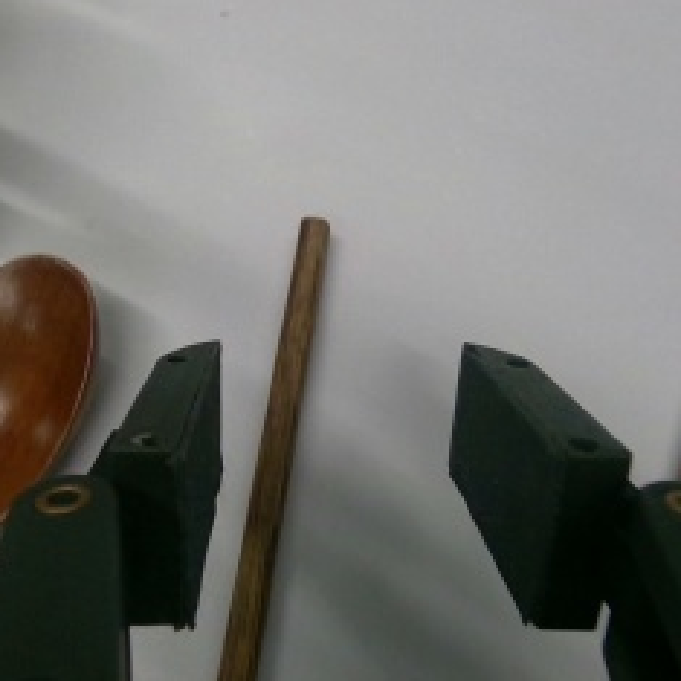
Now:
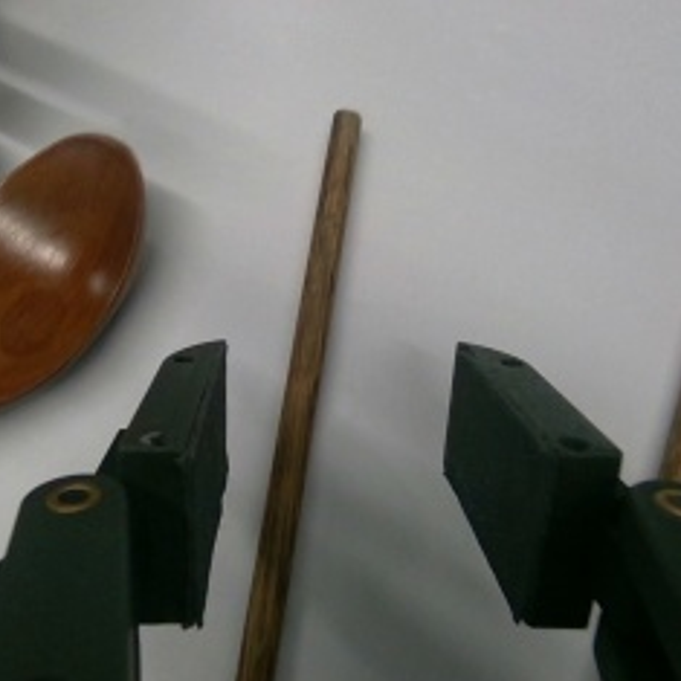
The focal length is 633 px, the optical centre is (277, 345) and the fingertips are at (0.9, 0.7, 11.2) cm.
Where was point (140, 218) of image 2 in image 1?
[93, 342]
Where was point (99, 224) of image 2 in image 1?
[50, 349]
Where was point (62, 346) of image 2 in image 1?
[8, 489]
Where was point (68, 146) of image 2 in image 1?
[15, 269]
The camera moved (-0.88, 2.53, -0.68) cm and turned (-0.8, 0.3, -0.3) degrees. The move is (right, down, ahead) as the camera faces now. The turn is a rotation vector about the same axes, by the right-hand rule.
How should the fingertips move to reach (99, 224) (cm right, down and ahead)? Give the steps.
Match in image 1: (50, 349)
Lens distortion: small
With the camera's turn undone = (50, 349) rotated by (0.8, -0.3, 0.3) degrees = (46, 339)
Parallax in y = 339 - 224 = 115 px
Pixels from centre = 339 - 345 = -6 px
Depth = (focal length * move down - pixels from centre * move ahead) / parallax = (633 * 2.53 - (-6) * (-0.68)) / 115 = (1601.49 - 4.08) / 115 = 1597.41 / 115 = 13.9 cm
Right of the camera = (x - centre x) * depth / focal length = (99 - 277) * 13.9 / 633 = -3.9 cm
Down from the camera = (y - centre y) * depth / focal length = (224 - 345) * 13.9 / 633 = -2.7 cm
From the fingertips = (right, down, depth) - fingertips = (-3.9, -2.7, 13.9) - (0.9, 0.7, 11.2) = (-4.8, -3.4, 2.7) cm
Between the fingers? no
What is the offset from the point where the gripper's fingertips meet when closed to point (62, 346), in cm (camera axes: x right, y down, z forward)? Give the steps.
Match in image 1: (8, 489)
Lens distortion: small
With the camera's turn undone = (8, 489) rotated by (0.8, -0.3, 0.3) degrees = (4, 479)
Parallax in y = 479 - 346 = 133 px
Pixels from centre = 479 - 345 = 134 px
Depth = (focal length * move down - pixels from centre * move ahead) / parallax = (633 * 2.53 - 134 * (-0.68)) / 133 = (1601.49 - (-91.12)) / 133 = 1692.61 / 133 = 12.7 cm
Right of the camera = (x - centre x) * depth / focal length = (62 - 277) * 12.7 / 633 = -4.3 cm
Down from the camera = (y - centre y) * depth / focal length = (346 - 345) * 12.7 / 633 = 0.0 cm
From the fingertips = (right, down, depth) - fingertips = (-4.3, 0.0, 12.7) - (0.9, 0.7, 11.2) = (-5.2, -0.7, 1.5) cm
Between the fingers? no
